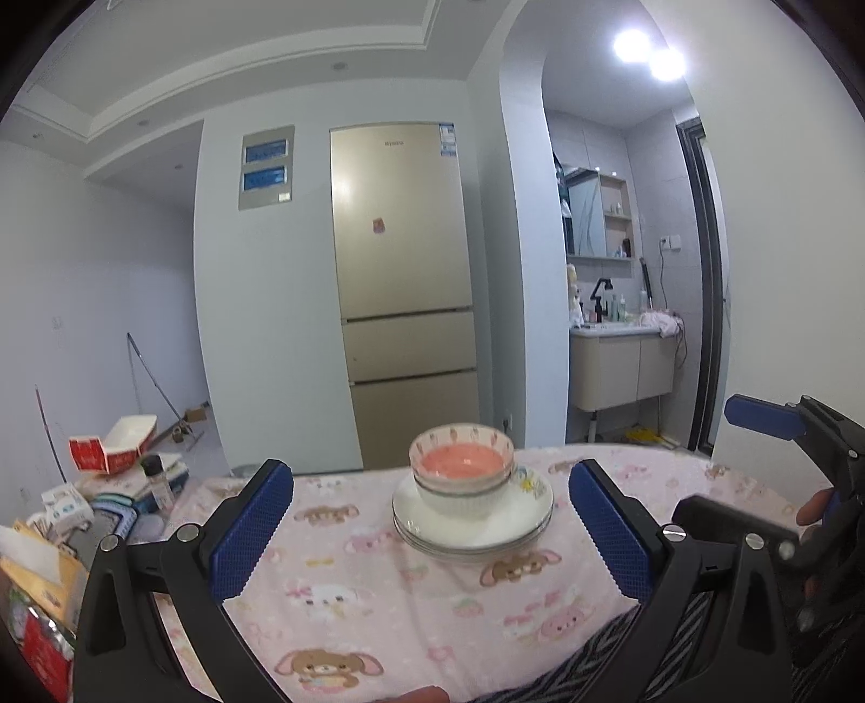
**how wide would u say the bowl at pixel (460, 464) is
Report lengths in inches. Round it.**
About 4 inches.

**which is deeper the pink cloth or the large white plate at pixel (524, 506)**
The large white plate.

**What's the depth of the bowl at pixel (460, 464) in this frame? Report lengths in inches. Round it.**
About 16 inches.

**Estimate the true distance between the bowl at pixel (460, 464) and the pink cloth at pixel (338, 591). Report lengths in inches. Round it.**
About 9 inches.

